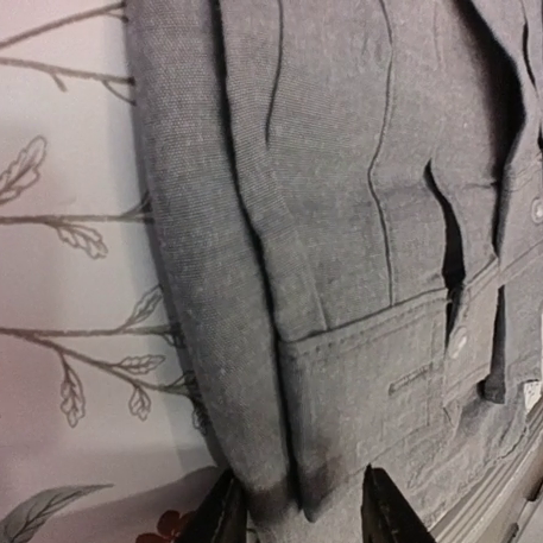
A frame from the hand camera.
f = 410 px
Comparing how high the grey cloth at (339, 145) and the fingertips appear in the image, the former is higher.
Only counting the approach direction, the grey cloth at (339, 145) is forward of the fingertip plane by 25 mm.
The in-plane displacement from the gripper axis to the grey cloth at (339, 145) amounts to 7 mm right and 77 mm up.
